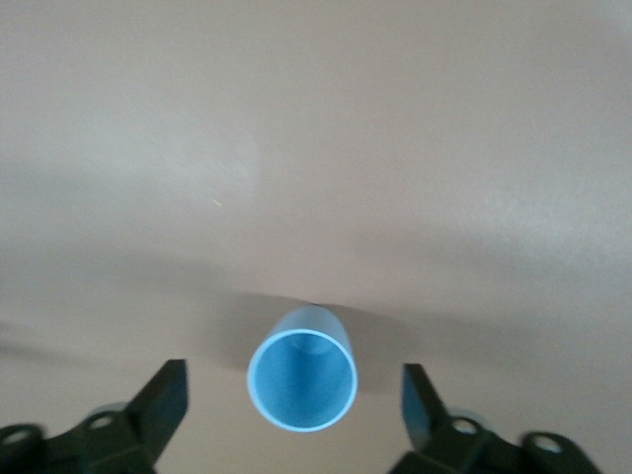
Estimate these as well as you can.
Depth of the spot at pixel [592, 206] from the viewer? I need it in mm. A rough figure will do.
Approx. 354mm

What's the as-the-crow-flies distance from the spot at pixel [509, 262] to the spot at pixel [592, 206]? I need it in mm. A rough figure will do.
Approx. 91mm

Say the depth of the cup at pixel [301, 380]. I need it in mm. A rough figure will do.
Approx. 338mm

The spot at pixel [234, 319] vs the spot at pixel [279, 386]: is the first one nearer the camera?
No

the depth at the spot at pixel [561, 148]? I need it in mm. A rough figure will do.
Approx. 350mm

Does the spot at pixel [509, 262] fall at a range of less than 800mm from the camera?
Yes

